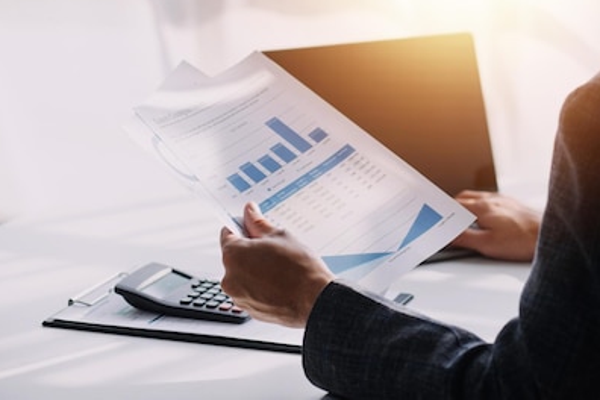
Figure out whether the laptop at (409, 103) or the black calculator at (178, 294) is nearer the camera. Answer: black calculator
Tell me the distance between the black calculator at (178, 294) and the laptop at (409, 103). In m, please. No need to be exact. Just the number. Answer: 0.3
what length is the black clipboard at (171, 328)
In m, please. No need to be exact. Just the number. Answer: 0.3
